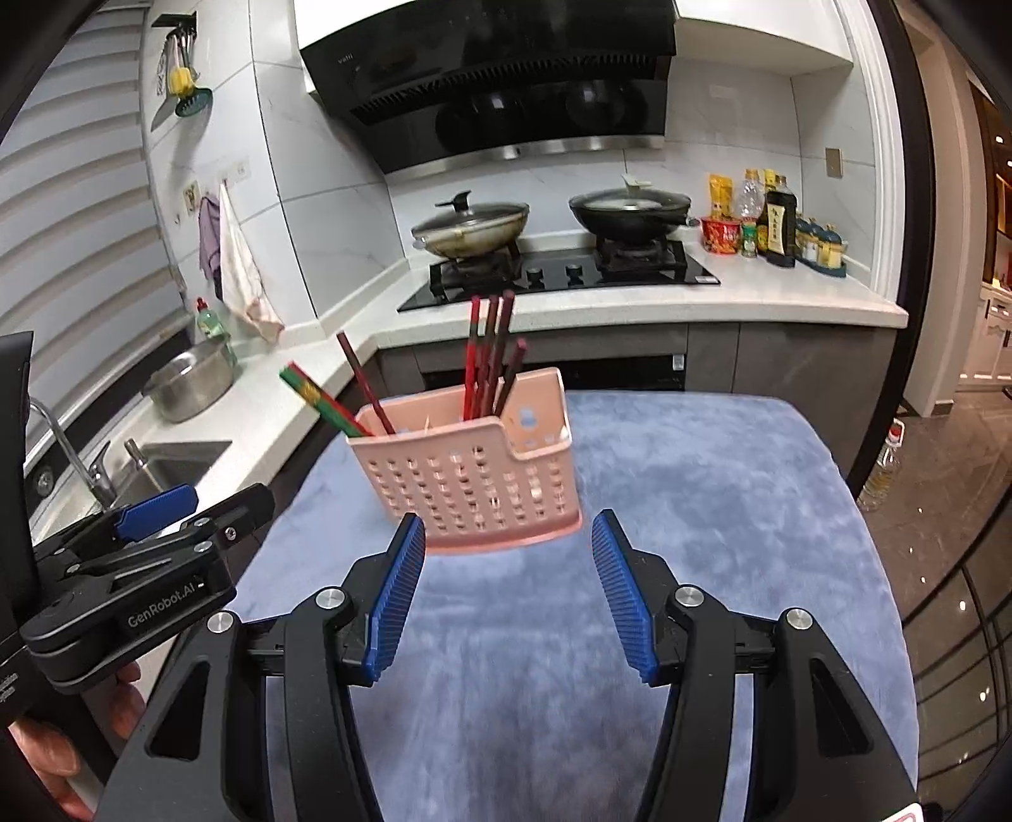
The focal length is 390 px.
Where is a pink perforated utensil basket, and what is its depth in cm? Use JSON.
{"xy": [486, 484], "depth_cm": 32.8}
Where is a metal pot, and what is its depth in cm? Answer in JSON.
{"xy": [486, 226], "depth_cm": 85.4}
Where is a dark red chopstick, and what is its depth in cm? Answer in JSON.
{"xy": [518, 355], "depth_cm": 25.1}
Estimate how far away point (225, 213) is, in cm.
64.2
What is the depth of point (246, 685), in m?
0.05
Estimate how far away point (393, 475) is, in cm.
32.8
